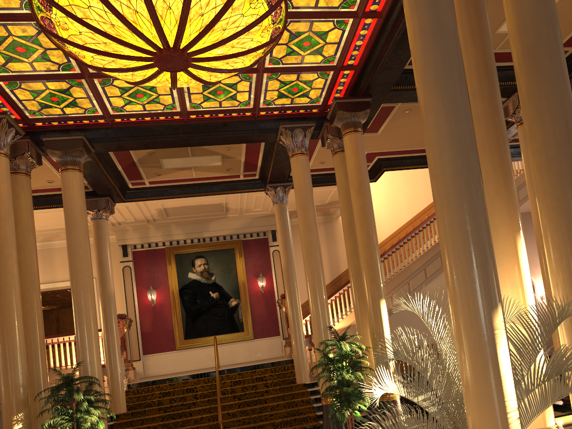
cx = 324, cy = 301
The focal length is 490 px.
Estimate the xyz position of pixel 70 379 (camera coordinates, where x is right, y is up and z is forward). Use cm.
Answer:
(-376, -117, 721)

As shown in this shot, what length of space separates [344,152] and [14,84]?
199 inches

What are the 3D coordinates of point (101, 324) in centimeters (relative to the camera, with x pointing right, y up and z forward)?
(-505, -53, 1104)

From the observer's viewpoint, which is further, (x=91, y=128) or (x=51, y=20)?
(x=91, y=128)

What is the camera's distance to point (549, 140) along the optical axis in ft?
11.4

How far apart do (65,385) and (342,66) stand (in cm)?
649

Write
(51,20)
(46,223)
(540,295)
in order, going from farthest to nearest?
(540,295), (46,223), (51,20)

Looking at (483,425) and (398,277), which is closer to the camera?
(483,425)

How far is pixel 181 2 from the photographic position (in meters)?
5.24

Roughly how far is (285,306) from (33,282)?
20.8 ft

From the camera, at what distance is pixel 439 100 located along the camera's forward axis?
3323 mm

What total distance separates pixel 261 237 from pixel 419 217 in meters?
6.02

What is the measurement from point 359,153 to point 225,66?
270 centimetres

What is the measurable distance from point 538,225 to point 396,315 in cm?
552

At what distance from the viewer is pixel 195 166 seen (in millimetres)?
10964

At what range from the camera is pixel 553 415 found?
4162mm

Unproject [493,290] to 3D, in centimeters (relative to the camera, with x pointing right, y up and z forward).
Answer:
(112, 7, 323)

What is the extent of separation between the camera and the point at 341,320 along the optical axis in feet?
44.0

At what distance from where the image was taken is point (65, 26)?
554 cm

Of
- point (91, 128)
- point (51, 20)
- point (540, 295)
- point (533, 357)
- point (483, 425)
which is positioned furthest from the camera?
point (540, 295)

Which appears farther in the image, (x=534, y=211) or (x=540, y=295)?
(x=540, y=295)

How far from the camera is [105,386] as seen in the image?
39.8ft

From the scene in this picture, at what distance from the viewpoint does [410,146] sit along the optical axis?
38.4ft
